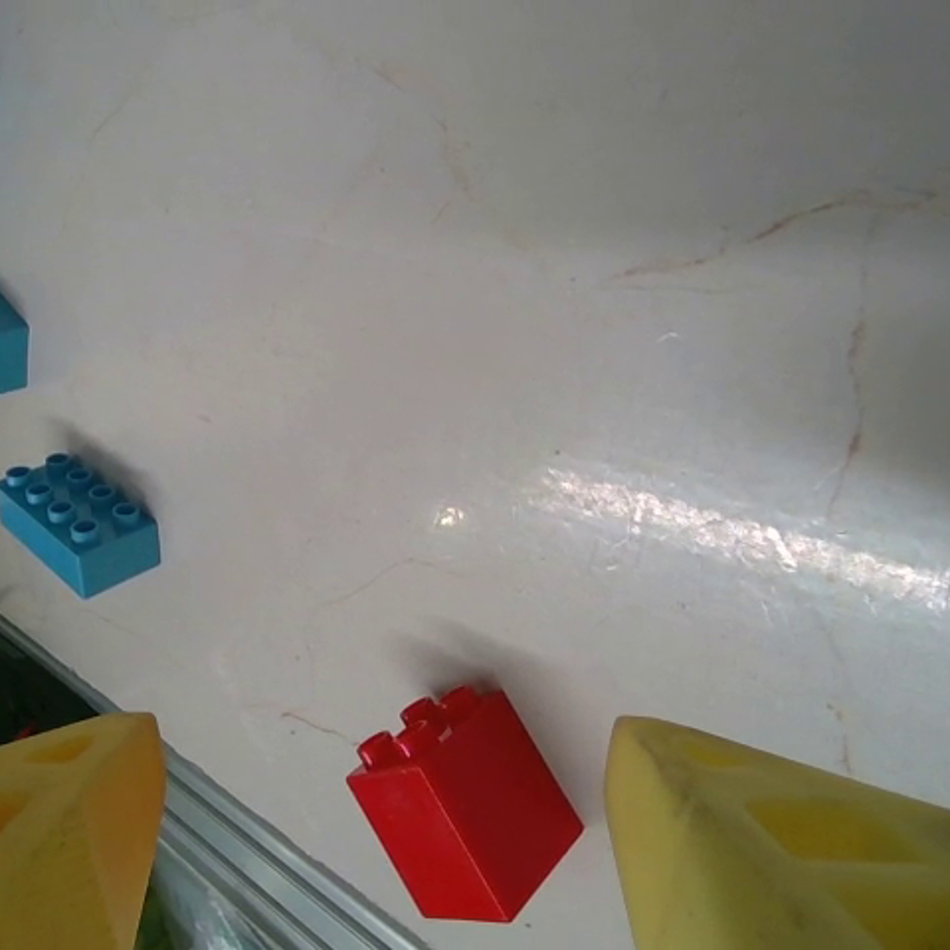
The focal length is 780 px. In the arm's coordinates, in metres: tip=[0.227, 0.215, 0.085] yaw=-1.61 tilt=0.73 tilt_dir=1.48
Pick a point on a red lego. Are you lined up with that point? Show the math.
Red lego: pixel (464, 802)
Where the gripper would land if it went straight down: (653, 532)
Error right in the picture ≈ -0.022 m
Error up in the picture ≈ -0.064 m
Picture right, in the arm's axes = (cos(yaw), sin(yaw)) = (cos(-1.61), sin(-1.61)) = (-0.039, -0.999)
Picture up, in the arm's axes = (-sin(yaw), cos(yaw)) = (0.999, -0.039)
Move = error right * picture right + error up * picture up = -0.022 * (-0.039, -0.999) + (-0.064) * (0.999, -0.039) = (-0.063, 0.024) m
Target = tip + move = (0.227, 0.215) + (-0.063, 0.024) = (0.164, 0.239) m
Length of the move = sqrt((-0.063)^2 + 0.024^2) = 0.067 m
Lined up (within 0.02 m)? 0.067 >= 0.02, so no
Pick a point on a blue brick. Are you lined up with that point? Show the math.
Blue brick: pixel (72, 519)
Where the gripper would land if it went straight down: (653, 532)
Error right in the picture ≈ -0.199 m
Error up in the picture ≈ -0.061 m
Picture right, in the arm's axes = (cos(yaw), sin(yaw)) = (cos(-1.61), sin(-1.61)) = (-0.039, -0.999)
Picture up, in the arm's axes = (-sin(yaw), cos(yaw)) = (0.999, -0.039)
Move = error right * picture right + error up * picture up = -0.199 * (-0.039, -0.999) + (-0.061) * (0.999, -0.039) = (-0.053, 0.201) m
Target = tip + move = (0.227, 0.215) + (-0.053, 0.201) = (0.174, 0.416) m
Length of the move = sqrt((-0.053)^2 + 0.201^2) = 0.208 m
Lined up (within 0.02 m)? 0.208 >= 0.02, so no
